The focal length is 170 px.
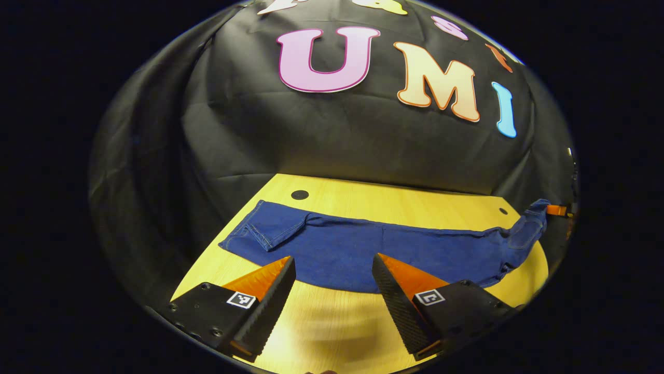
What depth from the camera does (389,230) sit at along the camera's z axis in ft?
1.191

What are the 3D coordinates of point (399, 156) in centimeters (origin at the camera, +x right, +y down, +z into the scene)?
(21.1, -12.0, 48.2)

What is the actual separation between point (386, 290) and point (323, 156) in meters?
0.474

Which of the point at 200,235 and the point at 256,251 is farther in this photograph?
the point at 200,235

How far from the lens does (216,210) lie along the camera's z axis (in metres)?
0.644

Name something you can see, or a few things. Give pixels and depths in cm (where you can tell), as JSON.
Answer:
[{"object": "cuffs", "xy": [262, 231], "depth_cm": 33.2}, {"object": "jeans", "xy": [363, 252], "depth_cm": 30.5}, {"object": "waist", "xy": [534, 218]}, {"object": "table", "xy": [332, 332]}]

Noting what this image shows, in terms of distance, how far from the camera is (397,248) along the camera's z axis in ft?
1.022

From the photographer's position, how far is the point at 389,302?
8.9 cm

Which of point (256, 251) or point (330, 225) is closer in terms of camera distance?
point (256, 251)

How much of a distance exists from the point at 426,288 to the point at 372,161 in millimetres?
470

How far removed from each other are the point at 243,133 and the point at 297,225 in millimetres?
422

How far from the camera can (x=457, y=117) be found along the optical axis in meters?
0.367

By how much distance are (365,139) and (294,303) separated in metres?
0.488

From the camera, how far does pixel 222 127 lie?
484mm

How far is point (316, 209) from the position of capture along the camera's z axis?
433mm

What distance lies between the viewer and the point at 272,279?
0.095 meters

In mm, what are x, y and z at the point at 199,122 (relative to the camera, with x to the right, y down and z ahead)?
(-527, -305, 450)
